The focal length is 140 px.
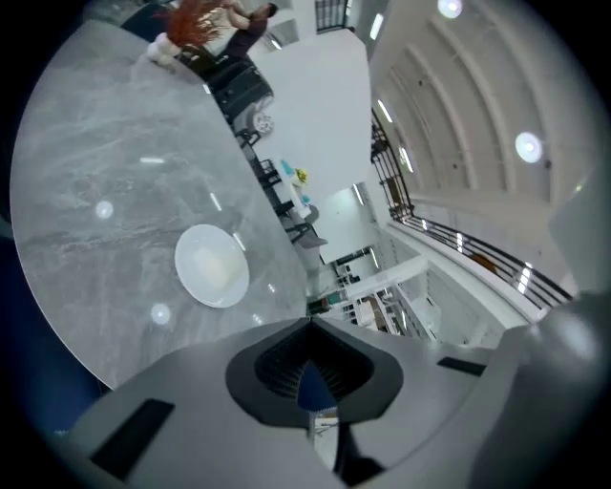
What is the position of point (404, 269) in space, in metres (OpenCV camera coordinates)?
(1.814, 0.443, 2.388)

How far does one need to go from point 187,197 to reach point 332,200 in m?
5.23

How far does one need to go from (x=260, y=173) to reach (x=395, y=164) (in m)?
4.11

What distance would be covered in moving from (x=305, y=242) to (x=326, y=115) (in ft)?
8.92

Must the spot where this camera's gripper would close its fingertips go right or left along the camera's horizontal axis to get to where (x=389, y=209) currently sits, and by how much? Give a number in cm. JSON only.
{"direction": "right", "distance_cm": 280.1}

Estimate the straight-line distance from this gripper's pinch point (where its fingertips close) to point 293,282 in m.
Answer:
0.40

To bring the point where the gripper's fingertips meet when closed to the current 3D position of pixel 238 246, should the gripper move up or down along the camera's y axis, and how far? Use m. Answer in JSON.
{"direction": "up", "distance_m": 0.052}

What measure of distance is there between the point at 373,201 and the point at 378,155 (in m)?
1.51

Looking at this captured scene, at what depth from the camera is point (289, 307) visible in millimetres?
402

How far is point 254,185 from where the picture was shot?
0.52 metres

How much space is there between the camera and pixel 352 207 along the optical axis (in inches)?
201.14

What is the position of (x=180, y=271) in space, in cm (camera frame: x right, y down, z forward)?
(-17.7, 3.6, 16.3)

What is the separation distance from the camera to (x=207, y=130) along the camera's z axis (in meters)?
0.33

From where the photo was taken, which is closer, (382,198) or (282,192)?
(282,192)

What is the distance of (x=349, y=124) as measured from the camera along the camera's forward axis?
236.5 centimetres

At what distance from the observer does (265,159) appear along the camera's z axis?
2.63 meters

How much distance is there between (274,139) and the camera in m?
2.51

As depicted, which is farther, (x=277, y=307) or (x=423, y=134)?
(x=423, y=134)

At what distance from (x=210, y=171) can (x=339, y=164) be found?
9.845ft

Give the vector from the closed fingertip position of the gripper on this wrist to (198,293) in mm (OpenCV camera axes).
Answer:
(-167, 16, 65)

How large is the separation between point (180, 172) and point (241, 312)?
0.970 feet

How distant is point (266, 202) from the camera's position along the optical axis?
0.58 m

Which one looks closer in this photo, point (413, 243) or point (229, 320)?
point (229, 320)

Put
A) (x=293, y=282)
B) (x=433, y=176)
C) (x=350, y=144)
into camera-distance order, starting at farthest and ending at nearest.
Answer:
(x=433, y=176) → (x=350, y=144) → (x=293, y=282)

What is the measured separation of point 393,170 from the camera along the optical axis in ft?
12.74

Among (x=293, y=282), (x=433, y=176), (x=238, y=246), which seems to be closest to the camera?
(x=238, y=246)

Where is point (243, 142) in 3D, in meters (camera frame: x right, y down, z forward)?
(-0.613, -1.004, 1.155)
